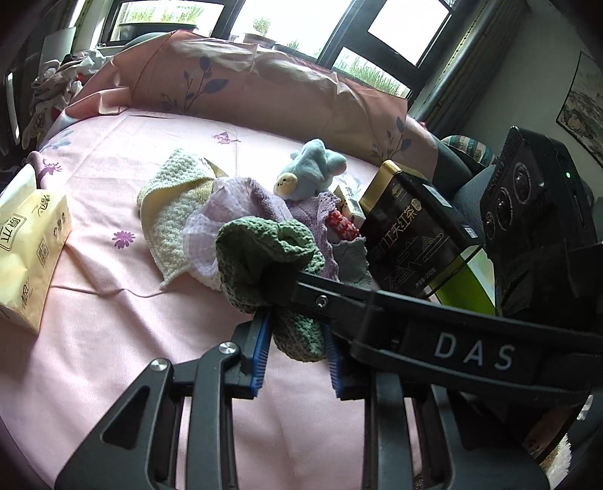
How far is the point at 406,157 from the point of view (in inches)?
25.74

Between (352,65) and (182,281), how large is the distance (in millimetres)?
1410

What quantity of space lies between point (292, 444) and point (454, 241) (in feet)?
0.725

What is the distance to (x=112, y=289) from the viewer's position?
133 mm

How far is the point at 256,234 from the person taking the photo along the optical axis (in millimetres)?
96

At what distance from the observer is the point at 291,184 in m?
0.261

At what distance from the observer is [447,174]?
0.764 meters

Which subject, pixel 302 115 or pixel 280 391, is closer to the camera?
pixel 280 391

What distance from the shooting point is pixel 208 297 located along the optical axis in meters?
0.177

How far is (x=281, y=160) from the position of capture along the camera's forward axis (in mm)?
399

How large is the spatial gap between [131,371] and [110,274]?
0.259ft

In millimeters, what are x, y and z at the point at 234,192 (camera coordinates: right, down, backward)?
(-57, -46, -184)

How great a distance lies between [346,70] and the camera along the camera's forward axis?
1.035 meters

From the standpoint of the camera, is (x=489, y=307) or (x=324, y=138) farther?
(x=324, y=138)

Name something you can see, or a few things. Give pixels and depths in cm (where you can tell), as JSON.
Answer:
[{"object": "lilac mesh pouf", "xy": [215, 222]}, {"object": "crumpled green knitted cloth", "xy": [264, 256], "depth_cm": 10.1}, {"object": "blue plush toy", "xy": [309, 170], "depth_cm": 26.2}, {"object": "black tea tin", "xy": [411, 241], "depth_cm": 23.0}, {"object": "pink pillow", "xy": [264, 83], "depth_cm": 44.3}, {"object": "yellow tissue pack", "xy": [30, 249]}]

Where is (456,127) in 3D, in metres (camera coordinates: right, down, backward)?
(0.980, -0.755, -1.074)

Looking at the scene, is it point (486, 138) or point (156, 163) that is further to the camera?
point (486, 138)

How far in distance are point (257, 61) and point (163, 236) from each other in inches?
19.71
